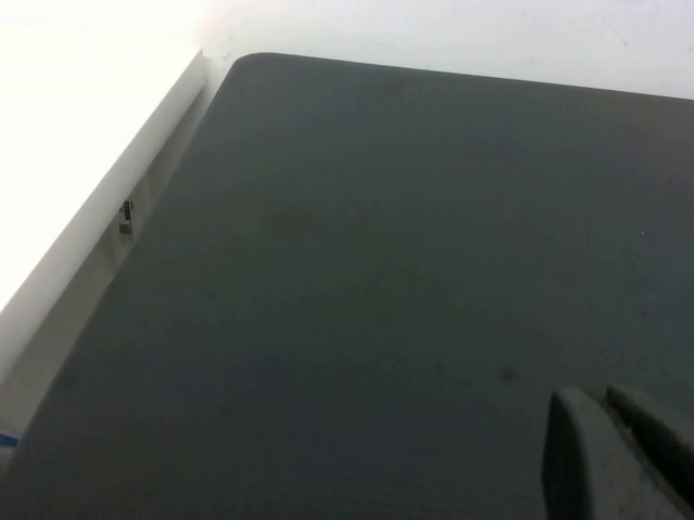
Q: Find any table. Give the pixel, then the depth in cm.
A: [380, 272], 37.4 cm
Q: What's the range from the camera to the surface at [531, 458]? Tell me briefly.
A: Looks like 28.8 cm.
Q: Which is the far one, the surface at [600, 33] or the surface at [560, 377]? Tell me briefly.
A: The surface at [600, 33], it's more distant.
